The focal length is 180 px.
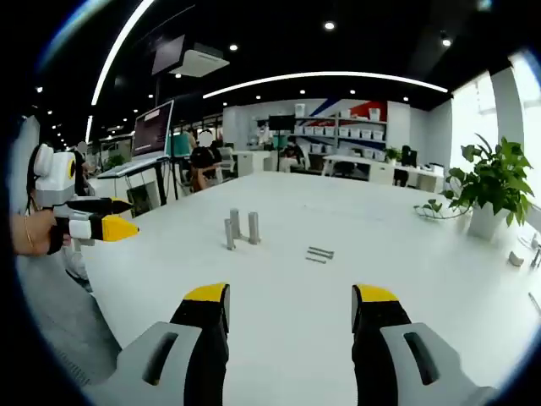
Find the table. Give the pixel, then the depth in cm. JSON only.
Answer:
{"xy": [319, 252], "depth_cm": 33.5}

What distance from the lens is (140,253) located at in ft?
0.952

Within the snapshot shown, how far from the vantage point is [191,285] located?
235 millimetres

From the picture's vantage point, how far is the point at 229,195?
2.247 feet

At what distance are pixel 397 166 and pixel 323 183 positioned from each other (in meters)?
2.741

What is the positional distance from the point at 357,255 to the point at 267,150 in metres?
4.672

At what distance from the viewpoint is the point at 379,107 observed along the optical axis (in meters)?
4.336

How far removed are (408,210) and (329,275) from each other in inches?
19.91

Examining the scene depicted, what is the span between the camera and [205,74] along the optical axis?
294.0 centimetres

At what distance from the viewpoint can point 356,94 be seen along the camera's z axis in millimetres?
4564

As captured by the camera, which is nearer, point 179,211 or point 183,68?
point 179,211

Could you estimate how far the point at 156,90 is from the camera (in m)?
0.576

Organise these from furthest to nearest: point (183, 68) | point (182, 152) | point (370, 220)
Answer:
point (183, 68)
point (182, 152)
point (370, 220)

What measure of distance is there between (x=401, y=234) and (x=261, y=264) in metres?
0.360

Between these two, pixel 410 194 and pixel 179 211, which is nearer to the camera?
pixel 179 211

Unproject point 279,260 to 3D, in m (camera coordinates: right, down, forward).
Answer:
(-0.004, 0.096, 0.314)

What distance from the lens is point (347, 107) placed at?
189.98 inches

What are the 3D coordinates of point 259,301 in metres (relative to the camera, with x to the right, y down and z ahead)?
(-0.031, 0.130, 0.220)
